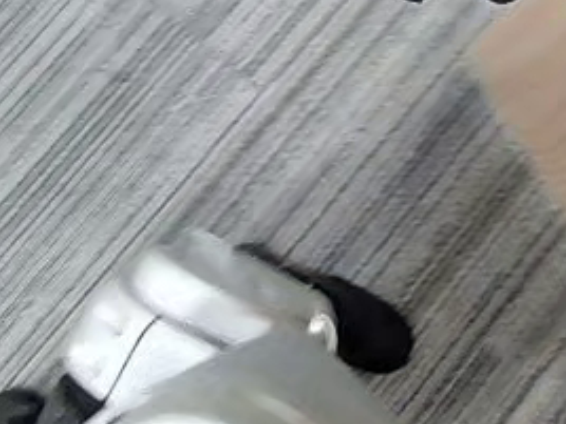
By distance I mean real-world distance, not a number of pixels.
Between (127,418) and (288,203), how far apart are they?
440 millimetres

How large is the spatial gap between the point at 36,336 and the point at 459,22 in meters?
0.482

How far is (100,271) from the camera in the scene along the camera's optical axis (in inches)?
25.00

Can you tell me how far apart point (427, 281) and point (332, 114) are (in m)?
0.180

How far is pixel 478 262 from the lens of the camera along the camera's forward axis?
0.607m

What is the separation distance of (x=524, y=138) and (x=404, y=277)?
17.1 cm

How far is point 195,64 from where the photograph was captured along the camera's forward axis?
2.030 feet

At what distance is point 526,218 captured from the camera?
60.2 centimetres

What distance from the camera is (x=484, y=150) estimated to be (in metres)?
0.601

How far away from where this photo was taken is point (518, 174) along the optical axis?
60.0cm

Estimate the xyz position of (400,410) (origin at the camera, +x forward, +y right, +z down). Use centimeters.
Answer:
(62.1, 11.1, 18.3)

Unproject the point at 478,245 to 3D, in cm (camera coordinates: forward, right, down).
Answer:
(60.7, 18.4, 3.2)

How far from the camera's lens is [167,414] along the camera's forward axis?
0.582 ft

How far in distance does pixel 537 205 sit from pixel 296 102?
247mm

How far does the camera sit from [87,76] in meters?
0.627

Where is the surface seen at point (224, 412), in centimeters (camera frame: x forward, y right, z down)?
(18.0, -1.4, 5.2)

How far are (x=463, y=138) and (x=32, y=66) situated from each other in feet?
1.316

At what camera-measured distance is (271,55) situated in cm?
61.3
